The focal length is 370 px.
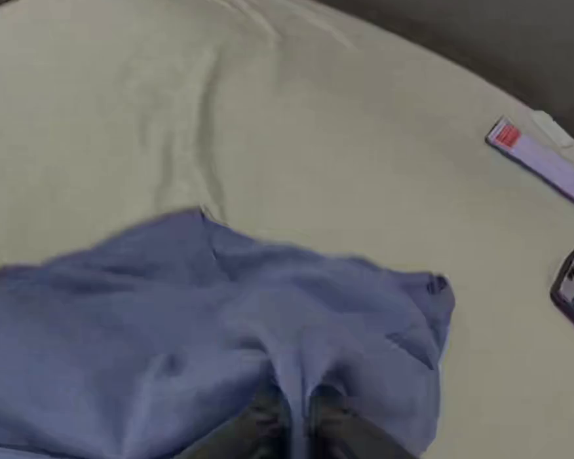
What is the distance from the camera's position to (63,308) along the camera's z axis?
0.168 m

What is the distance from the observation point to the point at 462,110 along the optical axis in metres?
0.446

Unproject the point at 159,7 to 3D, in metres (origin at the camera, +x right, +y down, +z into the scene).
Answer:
(-0.245, -0.420, 0.602)

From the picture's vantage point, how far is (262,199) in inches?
12.00

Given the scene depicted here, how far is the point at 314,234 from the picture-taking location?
0.287m

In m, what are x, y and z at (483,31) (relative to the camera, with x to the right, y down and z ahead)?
(0.314, -0.321, 0.490)

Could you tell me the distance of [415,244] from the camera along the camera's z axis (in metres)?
0.291

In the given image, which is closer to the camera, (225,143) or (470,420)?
(470,420)

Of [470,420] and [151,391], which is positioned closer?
[151,391]

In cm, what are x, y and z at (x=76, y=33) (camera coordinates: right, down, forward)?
(-36.7, -33.9, 52.3)

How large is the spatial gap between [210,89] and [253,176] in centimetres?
15.8

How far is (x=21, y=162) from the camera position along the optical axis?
0.310 m

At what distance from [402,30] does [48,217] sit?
63.2 centimetres

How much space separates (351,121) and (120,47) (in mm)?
365

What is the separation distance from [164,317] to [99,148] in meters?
0.234

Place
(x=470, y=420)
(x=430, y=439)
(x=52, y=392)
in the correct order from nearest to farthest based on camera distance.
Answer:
(x=52, y=392) < (x=430, y=439) < (x=470, y=420)

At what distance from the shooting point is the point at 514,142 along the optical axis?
412 millimetres

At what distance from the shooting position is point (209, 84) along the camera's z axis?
1.361 feet

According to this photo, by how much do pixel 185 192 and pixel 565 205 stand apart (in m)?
0.408

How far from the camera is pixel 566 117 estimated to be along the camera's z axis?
0.460m

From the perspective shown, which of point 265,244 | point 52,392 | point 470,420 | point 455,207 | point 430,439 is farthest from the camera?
point 455,207

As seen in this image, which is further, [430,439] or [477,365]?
[477,365]

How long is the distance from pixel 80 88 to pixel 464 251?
1.528ft
